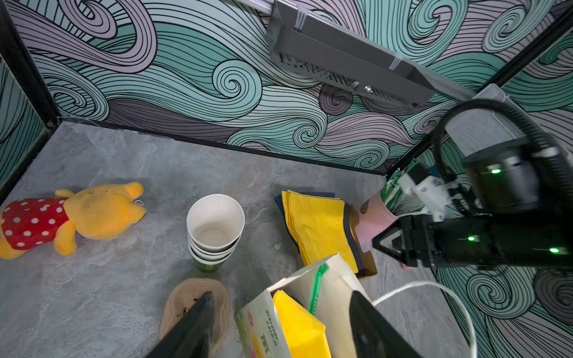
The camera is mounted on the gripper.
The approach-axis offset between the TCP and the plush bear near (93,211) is 9.8 inches.
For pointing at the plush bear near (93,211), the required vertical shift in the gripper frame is down.
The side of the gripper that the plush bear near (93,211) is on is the left.
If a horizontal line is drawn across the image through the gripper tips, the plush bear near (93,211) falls above it.
